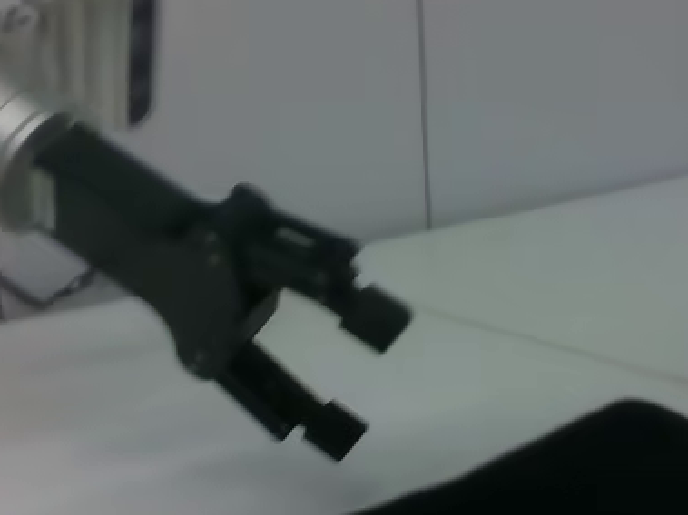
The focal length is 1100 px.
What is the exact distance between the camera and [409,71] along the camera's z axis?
1.005 m

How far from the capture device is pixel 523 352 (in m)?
0.644

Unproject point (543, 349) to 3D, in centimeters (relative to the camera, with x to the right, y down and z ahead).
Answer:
(11.8, 5.4, 64.6)

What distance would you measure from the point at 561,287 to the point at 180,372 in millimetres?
295

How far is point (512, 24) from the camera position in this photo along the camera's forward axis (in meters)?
1.058

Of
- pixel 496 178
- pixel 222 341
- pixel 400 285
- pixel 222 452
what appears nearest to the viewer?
pixel 222 341

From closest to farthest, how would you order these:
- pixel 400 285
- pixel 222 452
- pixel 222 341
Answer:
pixel 222 341 → pixel 222 452 → pixel 400 285

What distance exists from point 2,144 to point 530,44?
2.419ft

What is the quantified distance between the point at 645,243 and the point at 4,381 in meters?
0.531

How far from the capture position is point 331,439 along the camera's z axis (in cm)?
44.9

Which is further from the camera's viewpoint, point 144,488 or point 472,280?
point 472,280

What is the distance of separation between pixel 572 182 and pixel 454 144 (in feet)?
0.533

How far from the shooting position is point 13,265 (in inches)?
33.23

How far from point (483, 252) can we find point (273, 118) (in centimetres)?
21.1

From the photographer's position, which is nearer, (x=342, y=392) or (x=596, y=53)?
(x=342, y=392)

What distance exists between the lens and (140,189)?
423mm

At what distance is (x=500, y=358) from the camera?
2.085ft

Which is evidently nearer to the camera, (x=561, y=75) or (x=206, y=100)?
(x=206, y=100)

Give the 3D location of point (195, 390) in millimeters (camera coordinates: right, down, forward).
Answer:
(-82, 74, 609)

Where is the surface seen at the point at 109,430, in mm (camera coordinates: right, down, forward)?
(-118, 88, 556)

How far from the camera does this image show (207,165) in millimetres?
914

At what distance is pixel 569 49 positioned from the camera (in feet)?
3.612

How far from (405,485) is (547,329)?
9.86 inches
